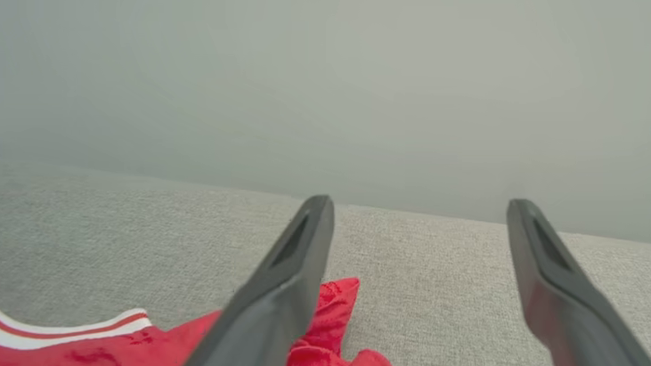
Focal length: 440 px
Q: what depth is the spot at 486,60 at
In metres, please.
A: 0.497 metres
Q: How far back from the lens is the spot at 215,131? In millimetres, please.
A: 655 millimetres
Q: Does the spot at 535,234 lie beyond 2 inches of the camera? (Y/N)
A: Y
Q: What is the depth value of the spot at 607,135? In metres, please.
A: 0.496 metres
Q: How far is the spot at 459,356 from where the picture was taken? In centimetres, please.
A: 24.4 centimetres
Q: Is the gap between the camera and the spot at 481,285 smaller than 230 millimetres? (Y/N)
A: N
